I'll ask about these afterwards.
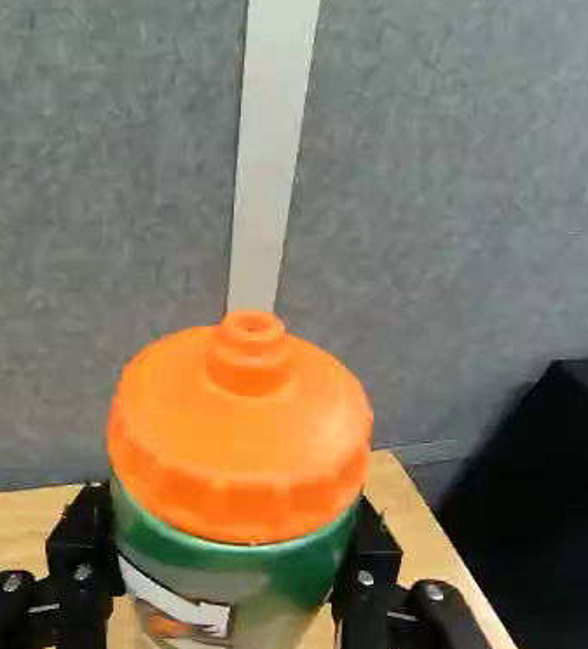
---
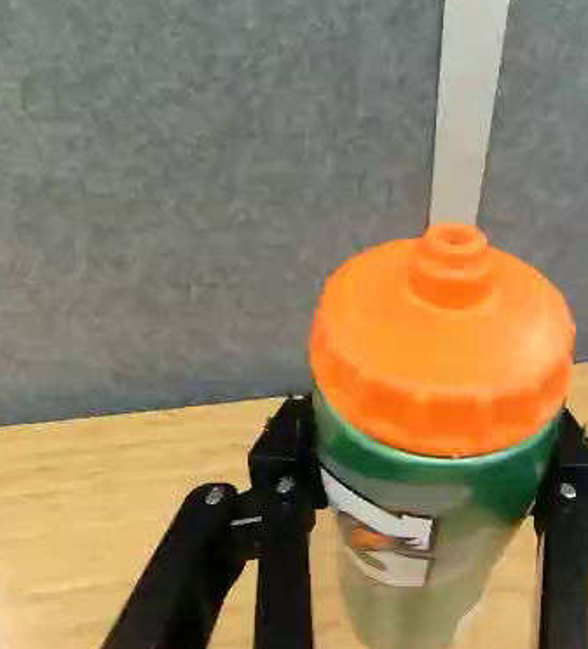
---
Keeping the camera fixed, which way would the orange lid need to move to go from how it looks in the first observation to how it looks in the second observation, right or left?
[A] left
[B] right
B
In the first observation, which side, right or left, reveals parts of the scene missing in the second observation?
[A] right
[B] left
A
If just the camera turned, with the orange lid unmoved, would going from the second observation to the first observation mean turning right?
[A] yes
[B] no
A
